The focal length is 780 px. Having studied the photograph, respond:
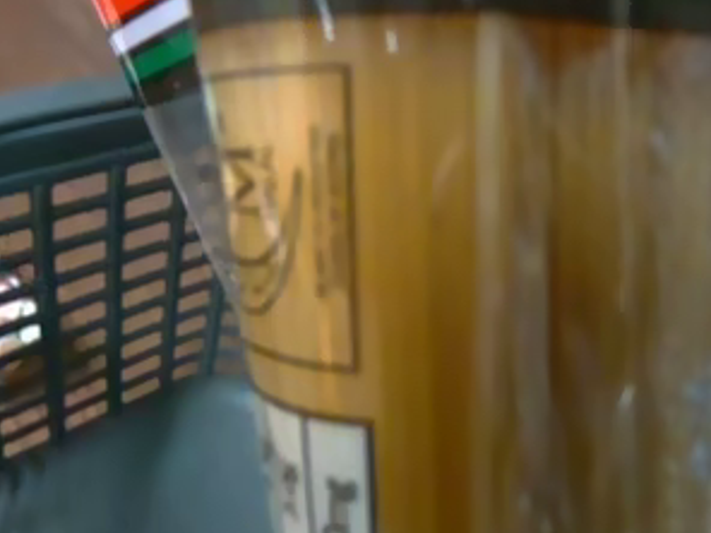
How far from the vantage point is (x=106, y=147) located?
1.231 ft

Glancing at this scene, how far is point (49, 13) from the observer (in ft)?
2.805

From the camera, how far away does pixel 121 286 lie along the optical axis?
0.432 metres

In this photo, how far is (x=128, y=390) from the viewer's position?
487mm

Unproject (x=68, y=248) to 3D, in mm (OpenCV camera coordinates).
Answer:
(-131, -8, 398)

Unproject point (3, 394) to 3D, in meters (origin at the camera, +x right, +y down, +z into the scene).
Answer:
(-0.175, 0.066, 0.431)

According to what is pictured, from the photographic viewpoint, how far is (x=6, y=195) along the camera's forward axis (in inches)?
14.30

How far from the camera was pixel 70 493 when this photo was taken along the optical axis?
48.9cm

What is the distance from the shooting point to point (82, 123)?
1.191 ft

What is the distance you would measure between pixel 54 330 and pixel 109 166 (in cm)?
9.7

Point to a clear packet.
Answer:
[510,332]

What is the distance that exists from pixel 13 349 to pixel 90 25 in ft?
1.757

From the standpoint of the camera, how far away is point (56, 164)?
14.48 inches
